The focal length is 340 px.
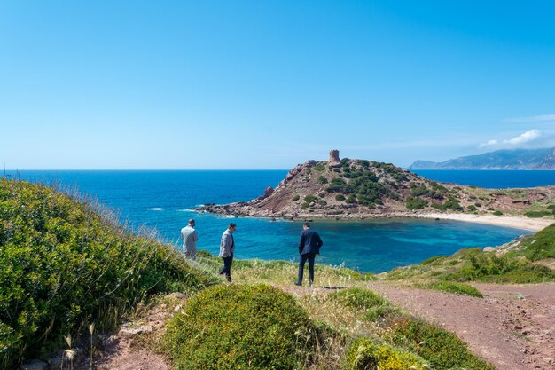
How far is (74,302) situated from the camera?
18.1 ft

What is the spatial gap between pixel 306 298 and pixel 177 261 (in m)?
3.43

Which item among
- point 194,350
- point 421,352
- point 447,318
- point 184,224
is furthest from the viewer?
point 184,224

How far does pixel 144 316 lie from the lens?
634 cm

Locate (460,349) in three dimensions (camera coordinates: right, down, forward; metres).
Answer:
(3.49, 3.13, 6.43)

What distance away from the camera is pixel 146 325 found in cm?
604

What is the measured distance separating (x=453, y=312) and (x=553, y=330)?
103 inches

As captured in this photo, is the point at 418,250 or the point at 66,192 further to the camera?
the point at 418,250

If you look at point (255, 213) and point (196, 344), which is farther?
point (255, 213)

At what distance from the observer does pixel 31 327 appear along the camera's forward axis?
464 cm

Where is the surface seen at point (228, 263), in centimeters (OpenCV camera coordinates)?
(-172, 272, 1176)

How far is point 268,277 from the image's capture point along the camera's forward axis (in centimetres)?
1398

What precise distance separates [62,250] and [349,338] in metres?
5.25

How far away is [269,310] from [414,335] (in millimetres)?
3235

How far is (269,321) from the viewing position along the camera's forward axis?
535 cm

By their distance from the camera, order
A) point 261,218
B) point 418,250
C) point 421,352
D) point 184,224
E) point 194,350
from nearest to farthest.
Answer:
point 194,350, point 421,352, point 418,250, point 184,224, point 261,218

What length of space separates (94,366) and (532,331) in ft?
36.5

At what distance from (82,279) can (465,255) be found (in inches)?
1183

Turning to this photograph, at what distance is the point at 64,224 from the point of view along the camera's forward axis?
764cm

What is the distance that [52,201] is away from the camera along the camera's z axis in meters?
8.91

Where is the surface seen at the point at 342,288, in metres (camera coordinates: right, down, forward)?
(1.93, 3.07, 9.98)

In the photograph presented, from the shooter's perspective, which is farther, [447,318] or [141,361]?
[447,318]

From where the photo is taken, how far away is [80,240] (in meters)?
6.94
